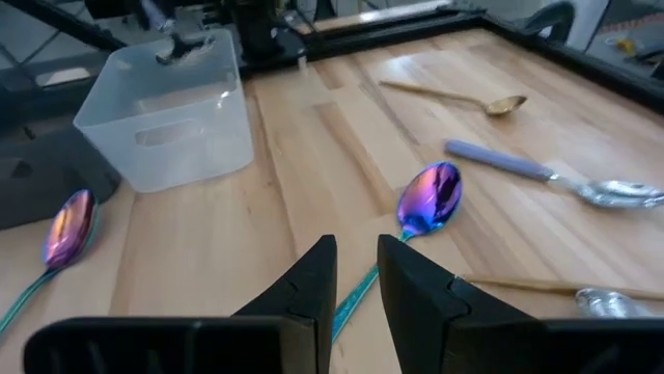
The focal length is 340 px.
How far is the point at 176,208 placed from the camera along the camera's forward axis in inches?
12.19

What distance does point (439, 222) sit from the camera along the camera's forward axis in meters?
0.256

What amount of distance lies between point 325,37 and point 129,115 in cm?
32.5

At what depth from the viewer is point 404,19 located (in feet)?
1.927

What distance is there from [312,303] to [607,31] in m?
3.591

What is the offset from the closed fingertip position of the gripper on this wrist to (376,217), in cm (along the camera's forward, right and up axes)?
(17.1, 2.8, -0.5)

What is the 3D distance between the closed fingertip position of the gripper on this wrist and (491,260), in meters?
0.172

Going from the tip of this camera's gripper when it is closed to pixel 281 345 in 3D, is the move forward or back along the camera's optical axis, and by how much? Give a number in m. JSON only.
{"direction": "back", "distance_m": 0.073}

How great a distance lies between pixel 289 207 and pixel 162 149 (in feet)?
0.407

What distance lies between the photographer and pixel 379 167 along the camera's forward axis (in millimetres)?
327

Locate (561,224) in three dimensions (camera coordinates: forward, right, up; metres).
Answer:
(0.258, 0.179, -0.028)

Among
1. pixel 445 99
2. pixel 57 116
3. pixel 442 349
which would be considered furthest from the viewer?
pixel 57 116

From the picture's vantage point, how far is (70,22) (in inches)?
16.20

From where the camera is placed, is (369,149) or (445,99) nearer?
(369,149)

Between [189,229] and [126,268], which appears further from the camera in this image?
[189,229]

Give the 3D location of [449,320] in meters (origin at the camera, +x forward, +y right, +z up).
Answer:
(0.061, 0.022, -0.024)

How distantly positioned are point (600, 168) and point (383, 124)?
0.681 feet

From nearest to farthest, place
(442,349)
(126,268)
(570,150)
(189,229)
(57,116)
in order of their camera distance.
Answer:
(442,349)
(126,268)
(189,229)
(570,150)
(57,116)

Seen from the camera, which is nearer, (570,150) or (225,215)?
(225,215)

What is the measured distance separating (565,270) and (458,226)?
0.249ft

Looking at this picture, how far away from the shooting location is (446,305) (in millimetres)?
63

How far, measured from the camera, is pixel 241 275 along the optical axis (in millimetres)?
250

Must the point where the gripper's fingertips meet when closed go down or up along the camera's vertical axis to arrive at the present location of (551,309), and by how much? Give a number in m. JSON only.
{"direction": "down", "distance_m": 0.058}

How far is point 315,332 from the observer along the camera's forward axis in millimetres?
64

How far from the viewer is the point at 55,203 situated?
303 mm

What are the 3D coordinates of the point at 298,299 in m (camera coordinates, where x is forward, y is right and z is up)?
(0.064, -0.006, -0.021)

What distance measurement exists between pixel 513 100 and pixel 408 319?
37.1 centimetres
